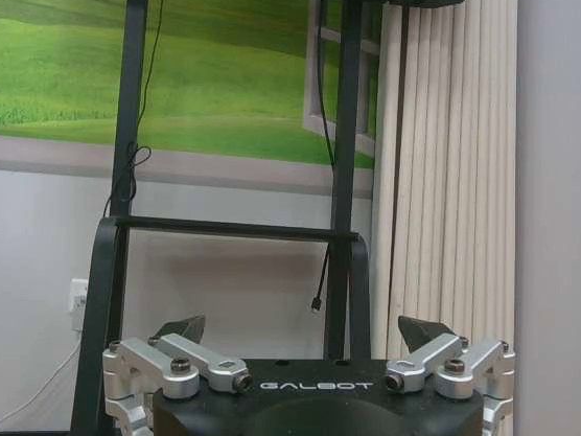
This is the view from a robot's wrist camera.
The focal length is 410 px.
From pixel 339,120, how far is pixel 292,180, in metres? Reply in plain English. Measured point to point, pixel 339,120 and pixel 292,180 are 0.20 m apart.
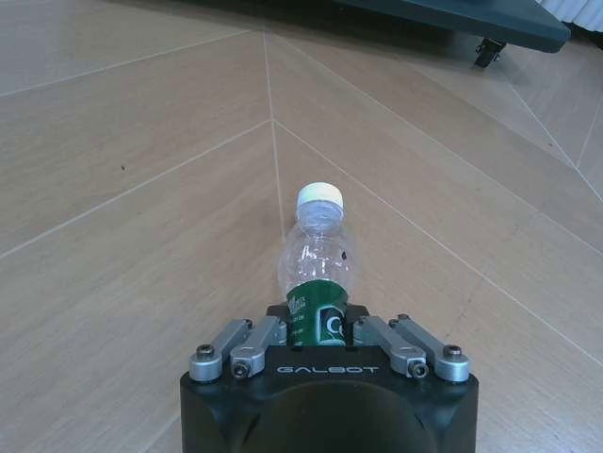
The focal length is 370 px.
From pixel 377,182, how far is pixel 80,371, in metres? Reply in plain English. Measured point to point, pixel 377,182 and pixel 80,371 are 0.26 m apart.
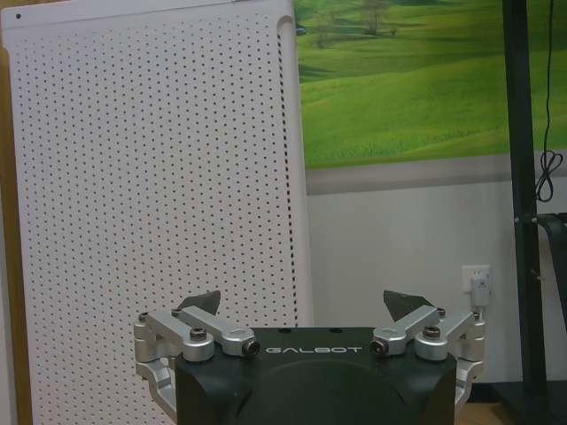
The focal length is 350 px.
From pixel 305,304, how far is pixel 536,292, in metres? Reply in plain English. Measured point to point, pixel 305,304 and pixel 536,292 are 0.71 m apart.
